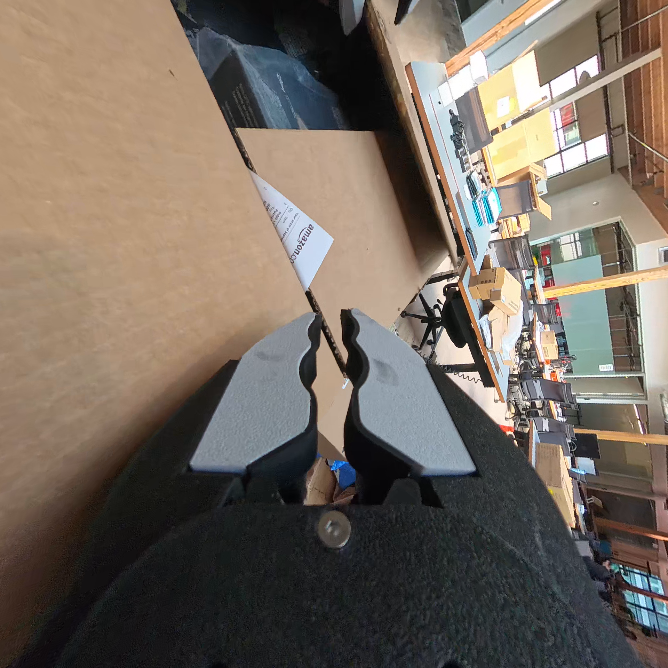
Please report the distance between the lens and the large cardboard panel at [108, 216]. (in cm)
10.6 cm
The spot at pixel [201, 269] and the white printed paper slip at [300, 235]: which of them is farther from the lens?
The white printed paper slip at [300, 235]
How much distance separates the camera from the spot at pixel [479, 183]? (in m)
2.019 m
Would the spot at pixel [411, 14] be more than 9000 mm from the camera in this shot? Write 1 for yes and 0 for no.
0
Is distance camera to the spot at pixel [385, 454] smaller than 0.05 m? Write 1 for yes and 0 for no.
0
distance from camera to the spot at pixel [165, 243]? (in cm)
12.0 cm
